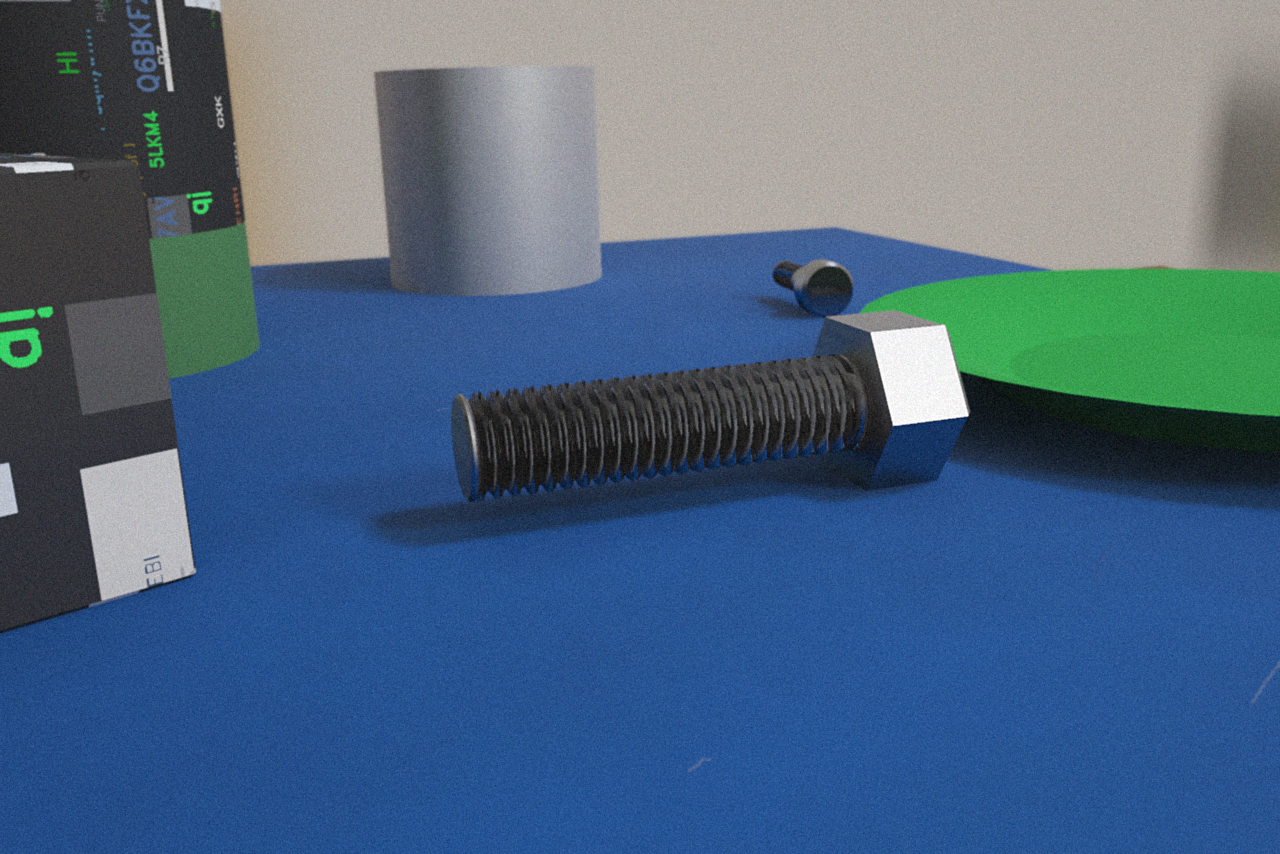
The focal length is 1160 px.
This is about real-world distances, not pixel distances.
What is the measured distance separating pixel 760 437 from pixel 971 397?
3.81 inches

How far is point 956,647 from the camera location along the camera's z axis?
0.528ft

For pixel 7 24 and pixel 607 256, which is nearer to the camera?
pixel 7 24

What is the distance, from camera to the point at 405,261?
0.47 meters

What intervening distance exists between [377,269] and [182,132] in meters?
0.21

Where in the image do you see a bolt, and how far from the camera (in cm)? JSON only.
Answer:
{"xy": [731, 416], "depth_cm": 21.3}

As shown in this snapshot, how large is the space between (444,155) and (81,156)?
6.30 inches

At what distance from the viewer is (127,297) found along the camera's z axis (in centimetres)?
17.6

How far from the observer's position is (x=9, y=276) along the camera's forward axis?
164mm

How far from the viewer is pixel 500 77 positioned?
438 millimetres

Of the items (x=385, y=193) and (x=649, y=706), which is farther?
(x=385, y=193)

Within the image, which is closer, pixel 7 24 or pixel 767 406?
pixel 767 406

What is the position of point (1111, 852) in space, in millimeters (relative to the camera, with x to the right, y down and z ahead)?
(48, 43, 117)

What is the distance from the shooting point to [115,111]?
0.31 metres

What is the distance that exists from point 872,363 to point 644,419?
0.147ft

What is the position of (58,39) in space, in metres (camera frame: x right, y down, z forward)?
(-0.150, -0.100, 0.299)

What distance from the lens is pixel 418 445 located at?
26.2 cm

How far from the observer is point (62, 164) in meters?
0.17
